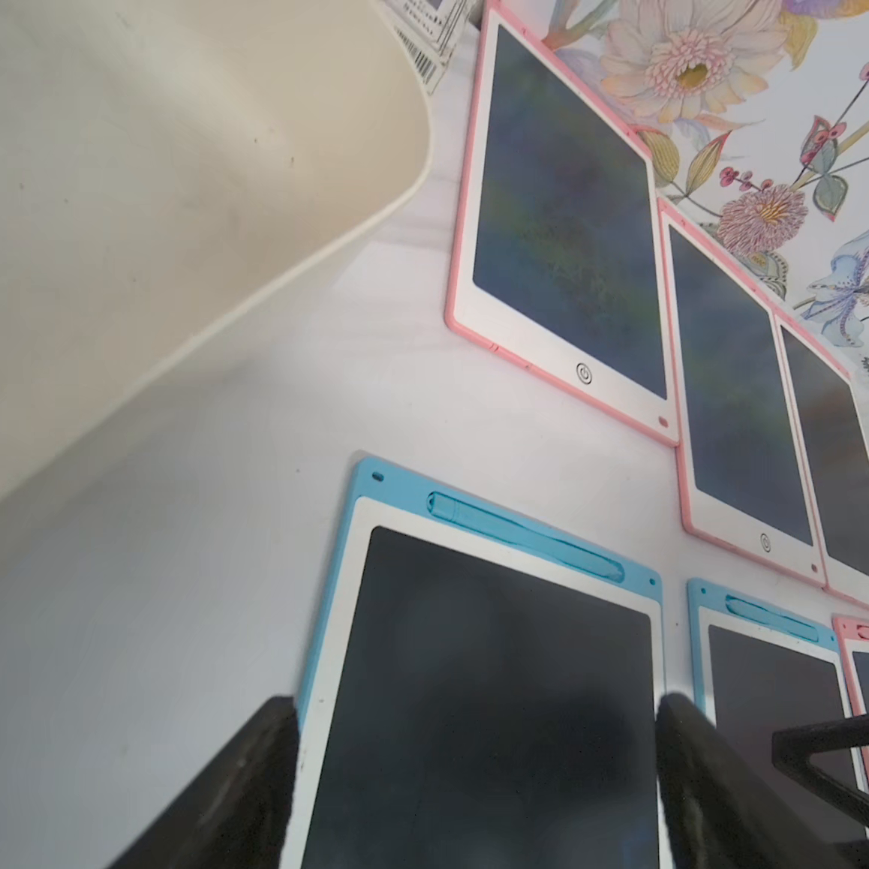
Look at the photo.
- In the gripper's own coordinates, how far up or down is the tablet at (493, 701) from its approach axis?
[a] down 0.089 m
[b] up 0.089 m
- a
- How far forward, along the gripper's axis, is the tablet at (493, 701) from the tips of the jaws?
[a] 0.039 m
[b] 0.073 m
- b
